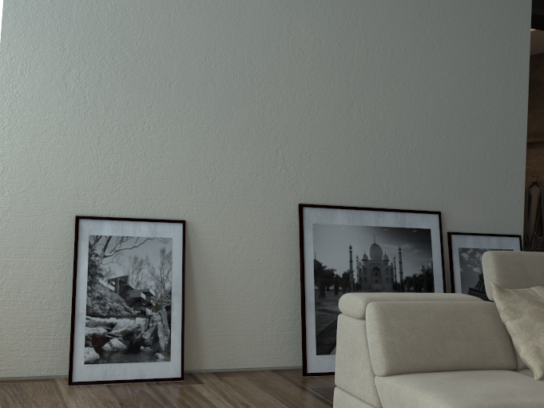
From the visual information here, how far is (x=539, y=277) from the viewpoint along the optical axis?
386 cm

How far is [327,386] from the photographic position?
4525 millimetres

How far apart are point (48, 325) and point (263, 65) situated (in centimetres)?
218

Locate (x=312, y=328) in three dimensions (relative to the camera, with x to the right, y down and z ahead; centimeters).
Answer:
(27, 83, 482)

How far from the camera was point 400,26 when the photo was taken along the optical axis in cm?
524

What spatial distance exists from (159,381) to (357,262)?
1.60 m

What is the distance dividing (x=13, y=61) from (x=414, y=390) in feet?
9.58

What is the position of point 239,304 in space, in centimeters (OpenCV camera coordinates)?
(-22, 67, 478)

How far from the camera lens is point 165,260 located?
14.8 ft

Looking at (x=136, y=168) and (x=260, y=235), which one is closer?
(x=136, y=168)

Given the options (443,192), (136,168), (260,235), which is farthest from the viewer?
(443,192)

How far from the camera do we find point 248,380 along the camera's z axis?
4.56m

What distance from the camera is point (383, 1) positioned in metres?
5.18

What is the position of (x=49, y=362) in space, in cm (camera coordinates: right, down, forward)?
(-135, 96, 430)

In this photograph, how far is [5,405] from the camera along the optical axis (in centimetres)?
373

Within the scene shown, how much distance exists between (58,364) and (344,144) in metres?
2.41

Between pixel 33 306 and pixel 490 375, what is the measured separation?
260cm

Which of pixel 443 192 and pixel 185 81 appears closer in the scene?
pixel 185 81

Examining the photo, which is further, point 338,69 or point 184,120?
point 338,69

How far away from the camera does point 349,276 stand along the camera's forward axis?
5.00m

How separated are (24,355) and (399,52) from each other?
3316mm

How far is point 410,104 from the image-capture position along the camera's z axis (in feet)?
17.4

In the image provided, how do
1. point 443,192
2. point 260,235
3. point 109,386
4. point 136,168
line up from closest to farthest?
point 109,386
point 136,168
point 260,235
point 443,192
